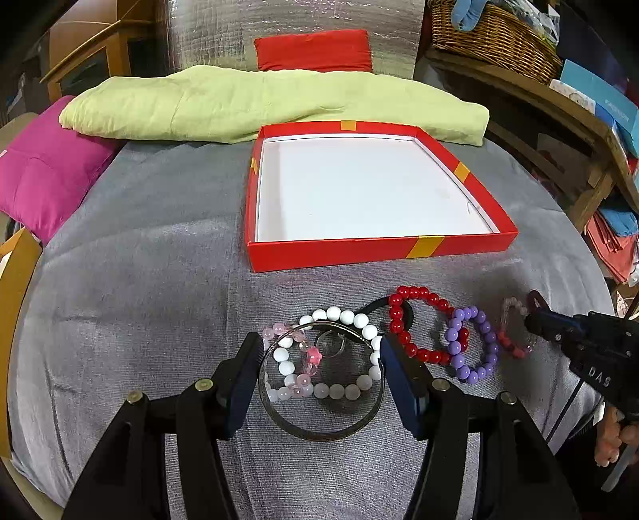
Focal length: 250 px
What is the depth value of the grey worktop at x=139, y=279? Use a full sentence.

From the lens, the grey worktop at x=139, y=279 is about 18 cm away.

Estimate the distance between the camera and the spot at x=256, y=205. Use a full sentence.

The camera sees the spot at x=256, y=205 at a depth of 22 cm.

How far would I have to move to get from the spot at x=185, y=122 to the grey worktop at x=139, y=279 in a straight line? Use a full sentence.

From the spot at x=185, y=122 to the grey worktop at x=139, y=279 it is 28 cm.

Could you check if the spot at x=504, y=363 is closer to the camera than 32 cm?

Yes.

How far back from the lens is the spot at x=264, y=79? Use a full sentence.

The estimated depth of the spot at x=264, y=79 from the camera is 36 cm.

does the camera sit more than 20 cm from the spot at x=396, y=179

Yes.

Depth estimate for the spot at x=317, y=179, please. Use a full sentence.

The z-distance from the camera to the spot at x=317, y=179 is 26 cm.

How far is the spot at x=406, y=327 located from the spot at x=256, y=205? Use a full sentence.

Between the spot at x=406, y=327 and the spot at x=256, y=205, the distance is 17 cm.

